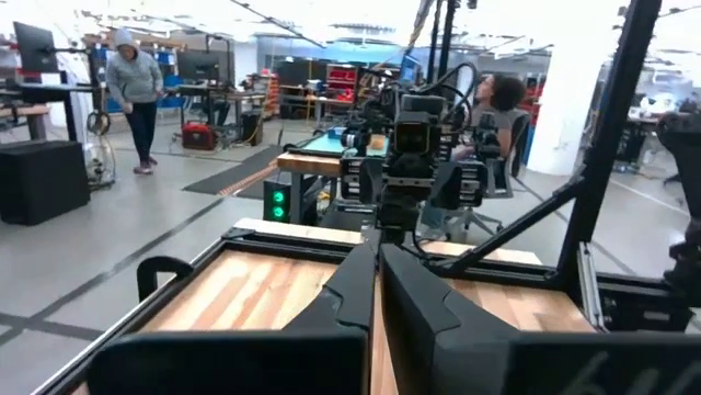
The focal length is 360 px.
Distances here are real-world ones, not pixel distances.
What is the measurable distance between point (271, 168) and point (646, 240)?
4008mm

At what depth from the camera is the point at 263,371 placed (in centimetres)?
3.5

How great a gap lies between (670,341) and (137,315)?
635 mm

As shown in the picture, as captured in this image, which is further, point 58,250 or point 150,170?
point 150,170

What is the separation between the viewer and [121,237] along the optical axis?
101.00 inches

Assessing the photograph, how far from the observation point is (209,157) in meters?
4.89

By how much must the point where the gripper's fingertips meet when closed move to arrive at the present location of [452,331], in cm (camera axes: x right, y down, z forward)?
(0.7, 0.3, -5.1)

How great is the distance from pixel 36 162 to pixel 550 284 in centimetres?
332.9

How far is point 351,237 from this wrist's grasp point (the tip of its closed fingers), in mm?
757

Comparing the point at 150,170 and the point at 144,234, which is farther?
the point at 150,170

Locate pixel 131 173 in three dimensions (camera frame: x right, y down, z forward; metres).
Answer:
(-2.499, -0.298, 3.983)

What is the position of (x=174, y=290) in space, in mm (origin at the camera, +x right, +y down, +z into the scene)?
(-308, 155, 610)

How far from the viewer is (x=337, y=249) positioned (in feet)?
2.62

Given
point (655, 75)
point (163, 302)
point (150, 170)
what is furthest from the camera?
point (655, 75)

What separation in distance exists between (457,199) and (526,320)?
307 mm

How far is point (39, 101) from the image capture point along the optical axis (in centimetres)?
327.0

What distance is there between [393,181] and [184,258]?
2.26m

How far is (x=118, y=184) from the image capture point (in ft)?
11.96

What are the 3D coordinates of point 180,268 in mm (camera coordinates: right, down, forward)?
(-312, 123, 638)

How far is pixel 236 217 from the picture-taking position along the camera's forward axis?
3060 mm

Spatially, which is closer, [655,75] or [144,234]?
[144,234]

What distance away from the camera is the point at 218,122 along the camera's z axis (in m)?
5.44

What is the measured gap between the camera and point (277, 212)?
8.262 feet

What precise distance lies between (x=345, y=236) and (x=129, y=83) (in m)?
3.63

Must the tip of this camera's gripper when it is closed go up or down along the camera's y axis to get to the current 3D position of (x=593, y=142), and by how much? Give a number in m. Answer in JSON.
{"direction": "up", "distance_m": 0.123}

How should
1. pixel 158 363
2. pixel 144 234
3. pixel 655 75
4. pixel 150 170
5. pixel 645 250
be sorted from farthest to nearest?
pixel 655 75 → pixel 150 170 → pixel 645 250 → pixel 144 234 → pixel 158 363

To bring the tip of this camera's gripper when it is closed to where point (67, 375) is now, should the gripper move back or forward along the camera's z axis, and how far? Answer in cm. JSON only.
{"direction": "forward", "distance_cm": 31.5}
